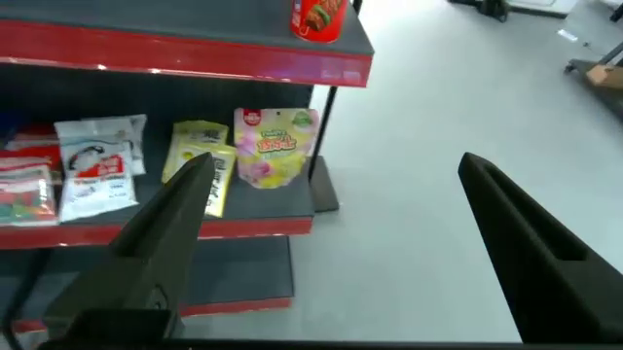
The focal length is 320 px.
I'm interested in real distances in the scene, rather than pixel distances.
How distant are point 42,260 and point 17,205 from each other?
0.46 m

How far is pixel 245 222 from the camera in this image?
0.71 m

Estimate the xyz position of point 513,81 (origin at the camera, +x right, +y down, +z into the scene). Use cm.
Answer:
(153.2, -71.9, 246.1)

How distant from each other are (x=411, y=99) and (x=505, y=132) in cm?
65.8

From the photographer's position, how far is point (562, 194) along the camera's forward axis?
185.8 centimetres

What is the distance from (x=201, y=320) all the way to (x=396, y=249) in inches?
31.40

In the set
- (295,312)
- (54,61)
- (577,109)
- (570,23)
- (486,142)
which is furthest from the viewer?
(570,23)

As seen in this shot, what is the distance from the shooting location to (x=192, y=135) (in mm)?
791

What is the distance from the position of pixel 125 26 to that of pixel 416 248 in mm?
1319

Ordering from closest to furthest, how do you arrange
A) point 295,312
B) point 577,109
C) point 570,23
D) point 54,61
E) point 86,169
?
point 54,61 < point 86,169 < point 295,312 < point 577,109 < point 570,23

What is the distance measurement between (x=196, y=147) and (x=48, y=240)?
1.112 ft

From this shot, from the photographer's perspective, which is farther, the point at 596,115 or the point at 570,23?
the point at 570,23

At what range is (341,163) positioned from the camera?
1564mm

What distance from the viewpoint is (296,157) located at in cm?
72.4

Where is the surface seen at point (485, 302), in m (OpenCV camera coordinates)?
(0.704, 0.523, 1.317)

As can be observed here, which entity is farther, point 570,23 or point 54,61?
point 570,23

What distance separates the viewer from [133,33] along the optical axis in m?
0.34

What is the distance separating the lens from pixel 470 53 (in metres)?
2.53

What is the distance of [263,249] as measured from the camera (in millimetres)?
1104

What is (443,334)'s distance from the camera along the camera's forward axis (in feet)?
3.90

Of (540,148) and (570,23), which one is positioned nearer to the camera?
(540,148)

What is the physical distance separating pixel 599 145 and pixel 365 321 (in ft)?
7.38

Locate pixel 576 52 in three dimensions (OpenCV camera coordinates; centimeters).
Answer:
(249.6, -116.0, 306.4)
